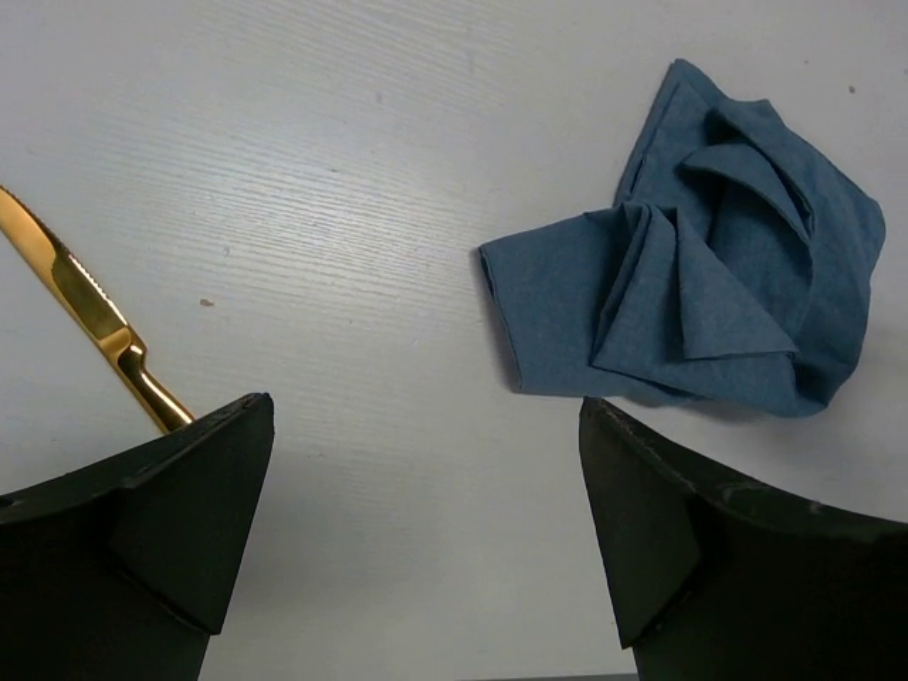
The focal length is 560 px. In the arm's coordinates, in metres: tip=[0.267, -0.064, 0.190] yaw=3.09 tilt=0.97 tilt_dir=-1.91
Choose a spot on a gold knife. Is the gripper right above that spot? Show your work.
Gold knife: pixel (46, 254)
Spot straight below the gripper: (316, 382)
Offset right in the image: about -0.131 m
Offset up in the image: about 0.063 m
Image right, in the arm's axes = (cos(yaw), sin(yaw)) = (cos(3.09), sin(3.09)) = (-0.999, 0.052)
Image up, in the arm's axes = (-sin(yaw), cos(yaw)) = (-0.052, -0.999)
Move = offset right * image right + offset up * image up = -0.131 * (-0.999, 0.052) + 0.063 * (-0.052, -0.999) = (0.128, -0.070) m
Goal = tip + move = (0.267, -0.064) + (0.128, -0.070) = (0.395, -0.134) m
Distance to move = sqrt(0.128^2 + (-0.070)^2) = 0.146 m
Lined up (within 0.02 m)? 0.146 >= 0.02, so no
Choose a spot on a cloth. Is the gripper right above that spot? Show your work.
Cloth: pixel (720, 284)
Spot straight below the gripper: (316, 382)
Offset right in the image: about 0.234 m
Offset up in the image: about 0.060 m
Image right, in the arm's axes = (cos(yaw), sin(yaw)) = (cos(3.09), sin(3.09)) = (-0.999, 0.052)
Image up, in the arm's axes = (-sin(yaw), cos(yaw)) = (-0.052, -0.999)
Move = offset right * image right + offset up * image up = 0.234 * (-0.999, 0.052) + 0.060 * (-0.052, -0.999) = (-0.237, -0.048) m
Goal = tip + move = (0.267, -0.064) + (-0.237, -0.048) = (0.030, -0.112) m
Distance to move = sqrt((-0.237)^2 + (-0.048)^2) = 0.242 m
Lined up (within 0.02 m)? 0.242 >= 0.02, so no
